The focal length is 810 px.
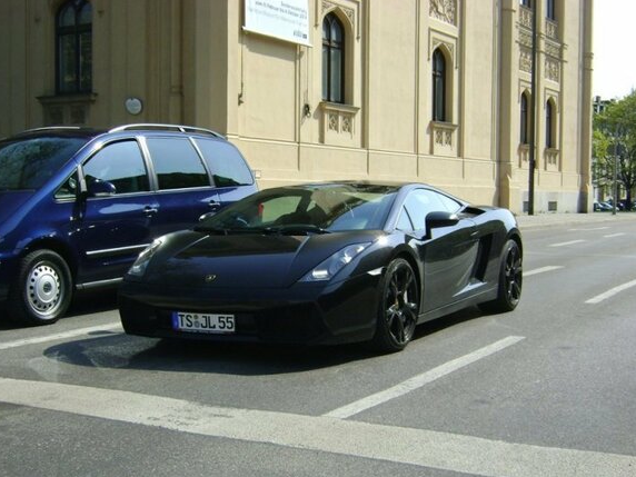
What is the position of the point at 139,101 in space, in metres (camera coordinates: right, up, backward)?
(-4.50, 3.45, -20.25)

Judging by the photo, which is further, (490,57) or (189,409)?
(490,57)

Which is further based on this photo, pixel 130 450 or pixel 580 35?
pixel 580 35

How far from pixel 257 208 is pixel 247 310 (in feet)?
5.31

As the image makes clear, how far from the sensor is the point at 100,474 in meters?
3.71

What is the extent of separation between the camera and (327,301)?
18.2 ft

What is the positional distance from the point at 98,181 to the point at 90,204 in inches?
10.2

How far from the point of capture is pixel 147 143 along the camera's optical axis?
879 cm

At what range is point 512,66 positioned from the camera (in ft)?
112

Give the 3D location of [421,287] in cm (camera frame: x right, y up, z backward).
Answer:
(85, -40, -663)

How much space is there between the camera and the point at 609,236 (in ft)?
75.6

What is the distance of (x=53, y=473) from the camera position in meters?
3.73

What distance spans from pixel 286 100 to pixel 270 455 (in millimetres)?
18668

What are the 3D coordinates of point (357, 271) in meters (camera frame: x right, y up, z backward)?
(0.28, -0.24, -5.77)

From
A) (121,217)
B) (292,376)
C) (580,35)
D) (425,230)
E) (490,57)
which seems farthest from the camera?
(580,35)

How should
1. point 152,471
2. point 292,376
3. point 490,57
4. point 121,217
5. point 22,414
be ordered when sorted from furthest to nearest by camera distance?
point 490,57 → point 121,217 → point 292,376 → point 22,414 → point 152,471

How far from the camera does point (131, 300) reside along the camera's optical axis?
19.8ft

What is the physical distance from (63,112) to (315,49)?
7.23 metres

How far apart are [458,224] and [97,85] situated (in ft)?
51.6

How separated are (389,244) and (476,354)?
1.17m

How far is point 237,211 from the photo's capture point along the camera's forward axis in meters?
7.07

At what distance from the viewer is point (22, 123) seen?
22.0 m

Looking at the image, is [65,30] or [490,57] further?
[490,57]
